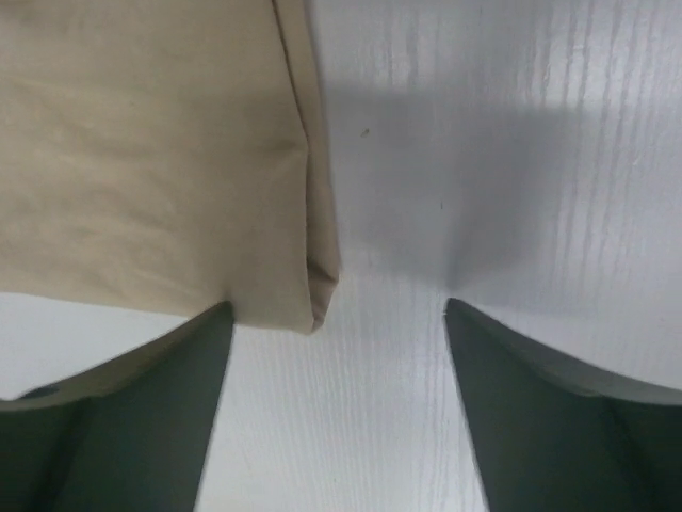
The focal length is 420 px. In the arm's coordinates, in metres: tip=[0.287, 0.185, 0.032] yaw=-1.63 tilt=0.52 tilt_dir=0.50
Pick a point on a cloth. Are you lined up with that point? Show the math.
Cloth: pixel (164, 176)
Going straight down, the gripper lands at: (357, 283)
Error right in the image ≈ -0.080 m
Error up in the image ≈ 0.038 m
Image right, in the arm's axes = (cos(yaw), sin(yaw)) = (cos(-1.63), sin(-1.63)) = (-0.059, -0.998)
Image up, in the arm's axes = (-sin(yaw), cos(yaw)) = (0.998, -0.059)
Move = error right * image right + error up * image up = -0.080 * (-0.059, -0.998) + 0.038 * (0.998, -0.059) = (0.043, 0.078) m
Goal = tip + move = (0.287, 0.185) + (0.043, 0.078) = (0.330, 0.263) m
Length of the move = sqrt(0.043^2 + 0.078^2) = 0.089 m
Lined up (within 0.02 m)? 0.089 >= 0.02, so no
